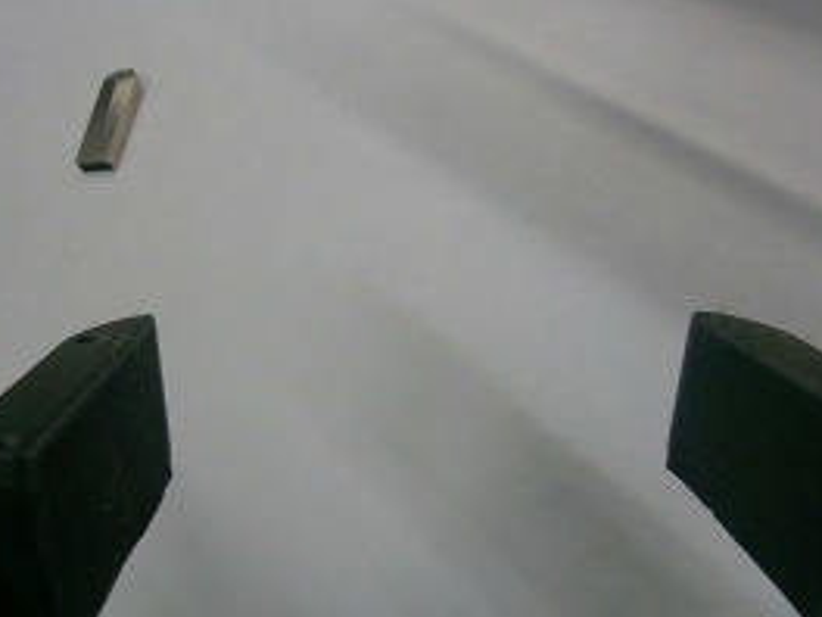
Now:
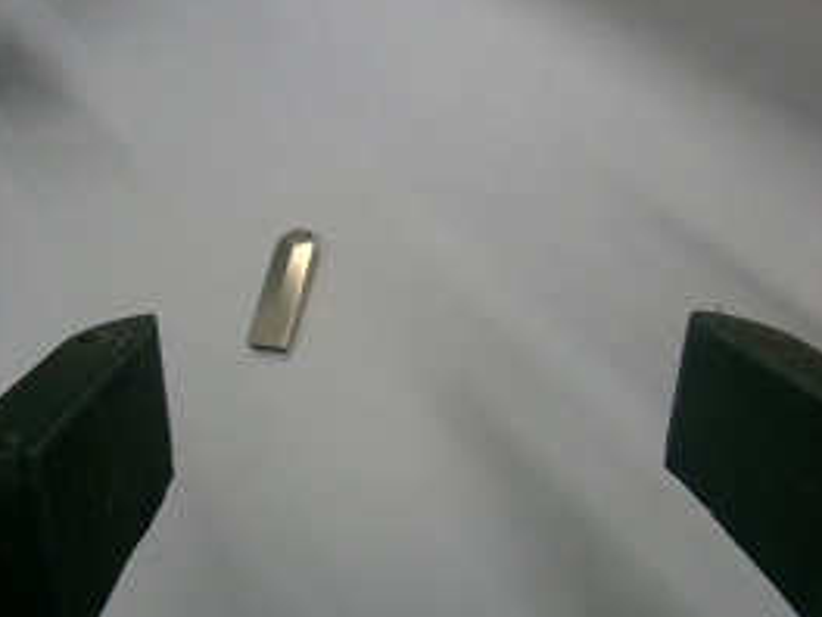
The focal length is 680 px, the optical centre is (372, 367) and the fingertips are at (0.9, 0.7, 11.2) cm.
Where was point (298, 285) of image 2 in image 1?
[122, 114]
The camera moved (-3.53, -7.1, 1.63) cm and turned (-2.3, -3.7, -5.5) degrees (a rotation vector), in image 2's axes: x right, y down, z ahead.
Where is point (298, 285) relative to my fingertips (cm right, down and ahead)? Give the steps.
In image 1: (122, 114)
Lens distortion: small
Without the rotation = (122, 114) rotated by (2.3, 3.7, 5.5) degrees = (193, 67)
Parallax in y = 67 - 285 = -218 px
Pixels from centre = 67 - 367 = -300 px
Depth = (focal length * move down - pixels from centre * move ahead) / parallax = (680 * (-7.1) - (-300) * 1.63) / (-218) = (-4828 - (-489)) / (-218) = -4339 / (-218) = 19.9 cm
Right of the camera = (x - centre x) * depth / focal length = (298 - 372) * 19.9 / 680 = -2.2 cm
Down from the camera = (y - centre y) * depth / focal length = (285 - 367) * 19.9 / 680 = -2.4 cm
From the fingertips = (right, down, depth) - fingertips = (-2.2, -2.4, 19.9) - (0.9, 0.7, 11.2) = (-3.1, -3.1, 8.7) cm
Is that point where the fingertips would close? no
